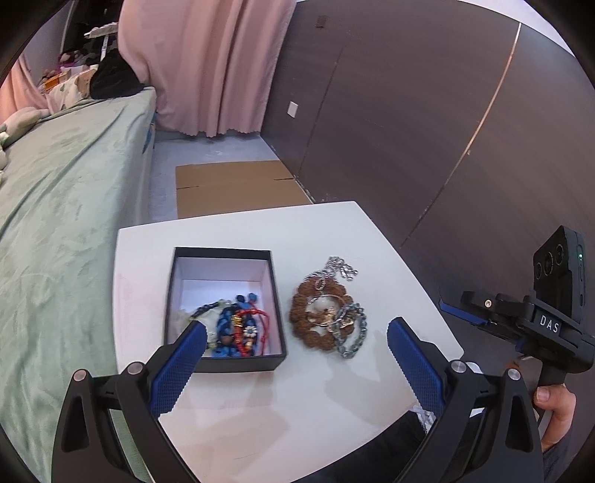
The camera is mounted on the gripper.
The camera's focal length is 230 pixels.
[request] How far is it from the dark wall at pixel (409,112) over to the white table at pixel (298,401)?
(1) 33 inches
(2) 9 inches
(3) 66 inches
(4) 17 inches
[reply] 1
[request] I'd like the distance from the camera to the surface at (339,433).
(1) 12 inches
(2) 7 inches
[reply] 2
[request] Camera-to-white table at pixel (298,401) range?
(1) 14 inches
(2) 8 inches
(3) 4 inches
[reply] 2
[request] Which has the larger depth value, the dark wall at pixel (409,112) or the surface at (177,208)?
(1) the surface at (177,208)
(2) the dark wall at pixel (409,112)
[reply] 1
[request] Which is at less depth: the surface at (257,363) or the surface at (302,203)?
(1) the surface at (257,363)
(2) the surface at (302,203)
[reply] 1
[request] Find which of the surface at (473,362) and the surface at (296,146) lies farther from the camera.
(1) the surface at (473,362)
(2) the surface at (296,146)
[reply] 2
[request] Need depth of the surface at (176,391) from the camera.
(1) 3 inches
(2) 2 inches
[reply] 1
